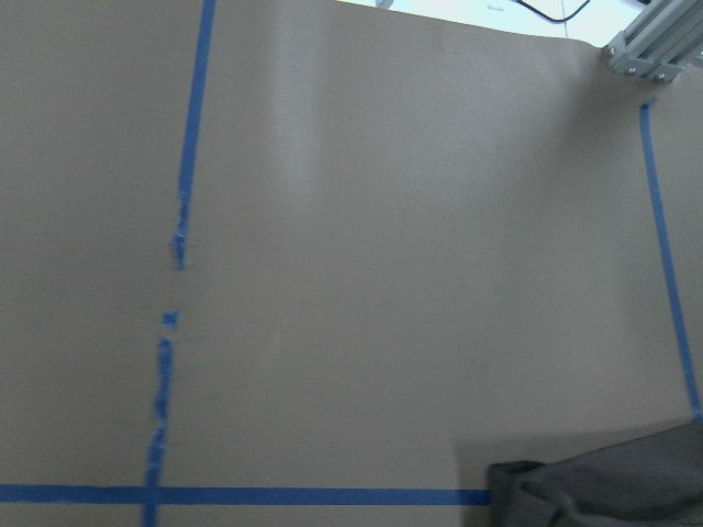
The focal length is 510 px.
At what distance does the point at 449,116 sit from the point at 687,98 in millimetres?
241

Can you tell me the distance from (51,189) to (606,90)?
1.602 ft

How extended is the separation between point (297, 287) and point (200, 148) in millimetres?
133

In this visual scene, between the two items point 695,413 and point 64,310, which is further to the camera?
point 695,413

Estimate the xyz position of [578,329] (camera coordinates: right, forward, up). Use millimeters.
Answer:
(178, 402, -50)

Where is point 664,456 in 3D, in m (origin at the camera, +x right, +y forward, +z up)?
(0.229, 0.374, -0.140)

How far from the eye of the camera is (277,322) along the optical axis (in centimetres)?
37.9

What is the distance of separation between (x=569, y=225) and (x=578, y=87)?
0.484 feet

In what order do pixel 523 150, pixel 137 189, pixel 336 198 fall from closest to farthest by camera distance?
pixel 137 189
pixel 336 198
pixel 523 150

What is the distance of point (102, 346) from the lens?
344mm

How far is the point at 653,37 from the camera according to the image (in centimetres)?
46.6

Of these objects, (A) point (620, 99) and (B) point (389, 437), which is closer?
(B) point (389, 437)

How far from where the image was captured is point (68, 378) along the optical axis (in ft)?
1.096

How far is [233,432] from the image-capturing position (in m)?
0.345

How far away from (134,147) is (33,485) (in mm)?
242

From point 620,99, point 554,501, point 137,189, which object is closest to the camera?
point 554,501

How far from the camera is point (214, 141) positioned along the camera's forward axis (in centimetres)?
40.6

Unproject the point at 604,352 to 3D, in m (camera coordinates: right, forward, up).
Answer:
(0.197, 0.398, -0.067)

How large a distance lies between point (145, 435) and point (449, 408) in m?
0.209

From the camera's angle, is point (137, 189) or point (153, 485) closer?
point (153, 485)

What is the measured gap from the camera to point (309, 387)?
14.55 inches

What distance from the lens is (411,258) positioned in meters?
0.410

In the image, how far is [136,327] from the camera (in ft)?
1.155
